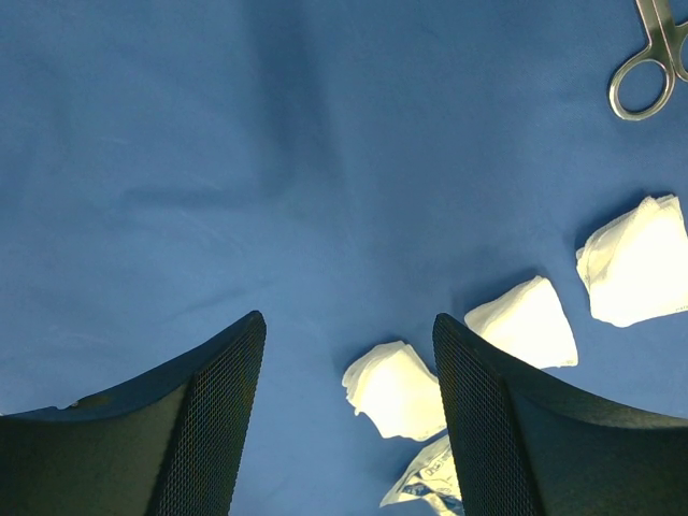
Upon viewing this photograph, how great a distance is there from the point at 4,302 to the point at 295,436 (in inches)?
7.89

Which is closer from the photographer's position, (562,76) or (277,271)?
(562,76)

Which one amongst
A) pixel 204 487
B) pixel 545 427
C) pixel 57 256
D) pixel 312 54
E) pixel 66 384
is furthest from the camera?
pixel 66 384

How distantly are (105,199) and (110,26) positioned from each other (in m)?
0.080

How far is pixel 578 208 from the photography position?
21.2cm

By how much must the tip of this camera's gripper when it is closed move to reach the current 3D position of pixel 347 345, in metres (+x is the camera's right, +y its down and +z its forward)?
(-0.001, 0.032, 0.109)

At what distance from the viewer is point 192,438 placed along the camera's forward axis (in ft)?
0.270

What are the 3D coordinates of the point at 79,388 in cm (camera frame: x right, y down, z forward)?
(-18.2, 8.5, 27.7)

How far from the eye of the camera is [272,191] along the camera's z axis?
0.208 meters

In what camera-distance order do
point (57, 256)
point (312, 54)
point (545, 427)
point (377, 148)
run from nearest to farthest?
point (545, 427)
point (312, 54)
point (377, 148)
point (57, 256)

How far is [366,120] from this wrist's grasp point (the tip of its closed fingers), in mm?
94

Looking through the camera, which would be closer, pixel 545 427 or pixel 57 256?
pixel 545 427

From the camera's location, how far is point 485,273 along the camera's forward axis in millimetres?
232

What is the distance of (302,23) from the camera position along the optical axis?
17.0 cm

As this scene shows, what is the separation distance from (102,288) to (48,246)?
0.113 feet

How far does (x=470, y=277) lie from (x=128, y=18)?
0.201 meters

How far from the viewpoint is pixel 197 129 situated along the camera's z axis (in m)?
0.192

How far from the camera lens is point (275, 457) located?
31.4cm

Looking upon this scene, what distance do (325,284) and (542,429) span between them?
0.583ft

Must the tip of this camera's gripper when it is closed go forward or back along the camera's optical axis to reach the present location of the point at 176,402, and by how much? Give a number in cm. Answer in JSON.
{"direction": "back", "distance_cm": 7.4}

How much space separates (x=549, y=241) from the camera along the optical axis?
22.2 centimetres

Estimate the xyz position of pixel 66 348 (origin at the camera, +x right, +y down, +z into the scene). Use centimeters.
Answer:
(-17.8, 5.5, 25.9)

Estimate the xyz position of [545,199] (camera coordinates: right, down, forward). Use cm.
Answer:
(9.8, -3.1, 21.0)

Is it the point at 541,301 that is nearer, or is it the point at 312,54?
the point at 312,54

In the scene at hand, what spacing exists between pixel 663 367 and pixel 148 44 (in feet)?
1.118

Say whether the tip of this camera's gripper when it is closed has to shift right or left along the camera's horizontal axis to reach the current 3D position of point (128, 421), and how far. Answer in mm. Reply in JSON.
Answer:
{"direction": "left", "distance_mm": 30}

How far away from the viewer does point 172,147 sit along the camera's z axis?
19.6 cm
